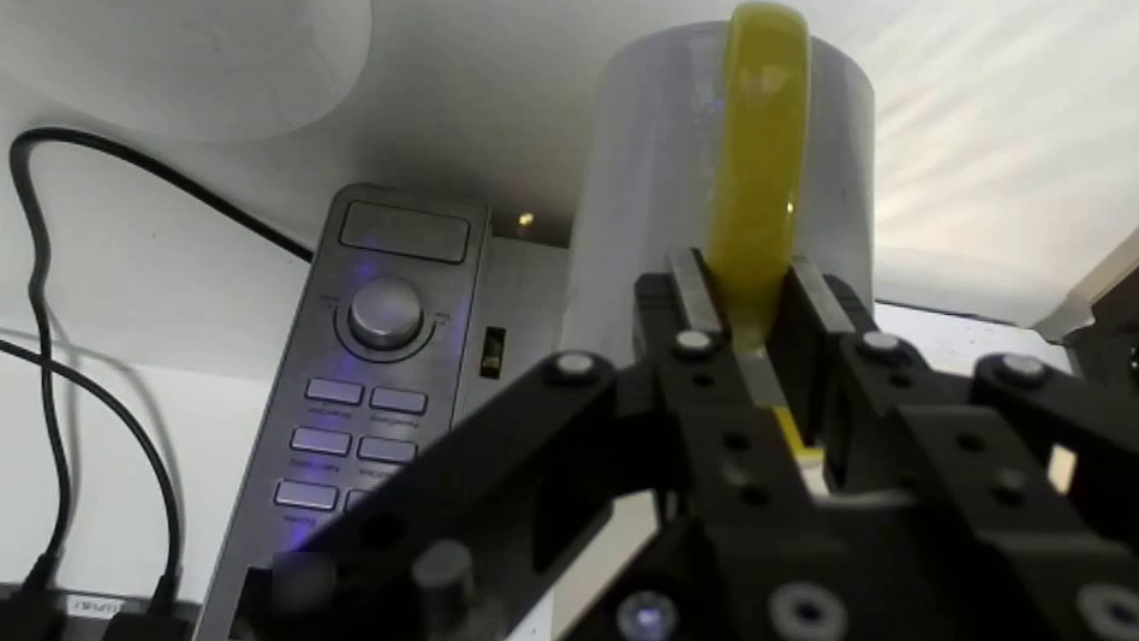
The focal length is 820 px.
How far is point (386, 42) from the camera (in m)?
0.357
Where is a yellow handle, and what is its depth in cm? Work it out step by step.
Pixel: (767, 65)
Edge pixels: (718, 174), (800, 182)
Span in the image = √((800 - 718)² + (182 - 174)²) = 82 px
Real span ≈ 1.6 cm
Distance = focal length × real span / span in the image = 820 × 1.6 / 82 = 16.0 cm
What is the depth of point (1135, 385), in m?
0.420
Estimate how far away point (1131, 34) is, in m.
0.328
